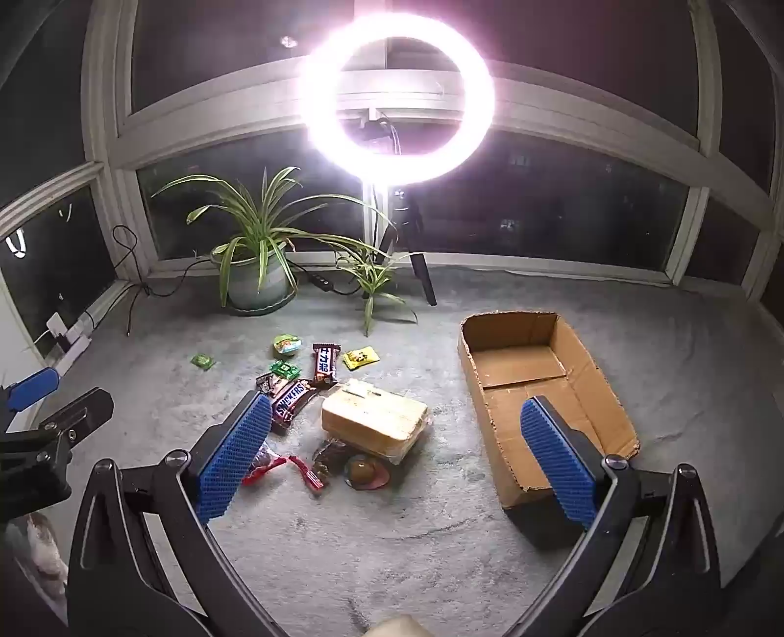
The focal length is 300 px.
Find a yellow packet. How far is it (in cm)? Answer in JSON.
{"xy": [361, 358], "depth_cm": 43.0}
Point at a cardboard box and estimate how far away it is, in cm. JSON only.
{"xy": [544, 387], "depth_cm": 37.8}
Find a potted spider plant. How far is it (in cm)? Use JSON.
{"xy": [257, 265], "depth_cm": 47.2}
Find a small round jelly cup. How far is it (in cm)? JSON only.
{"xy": [365, 473], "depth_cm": 28.3}
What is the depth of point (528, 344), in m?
0.447
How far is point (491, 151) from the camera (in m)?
0.532
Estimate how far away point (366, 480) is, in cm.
28.2
